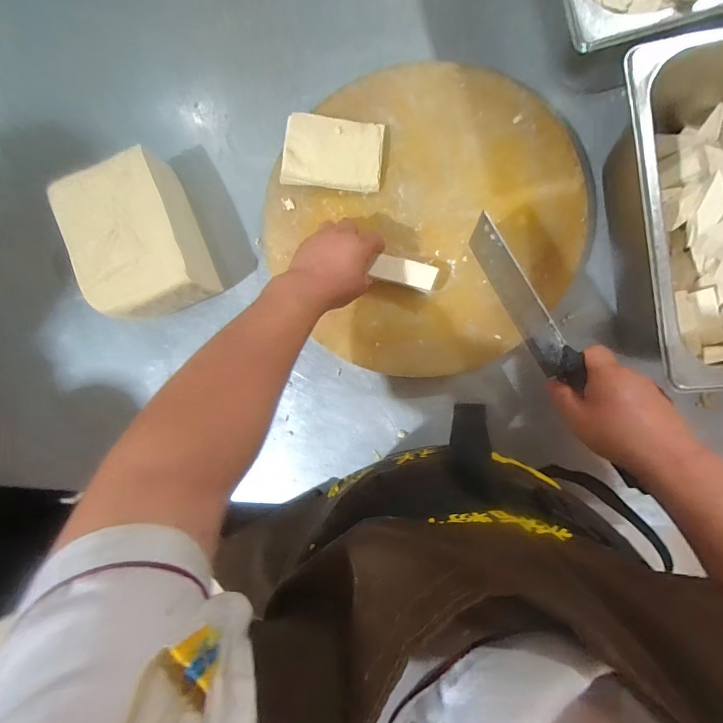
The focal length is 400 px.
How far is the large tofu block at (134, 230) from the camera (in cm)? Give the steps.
Edge pixels: (102, 161), (163, 315)
Physical span ≈ 21.5 cm
Span in the image = sqrt((163 - 102)^2 + (315 - 161)^2) = 166 px
Distance from the camera = focal length * physical span / span in the image = 400 * 21.5 / 166 = 51.8 cm
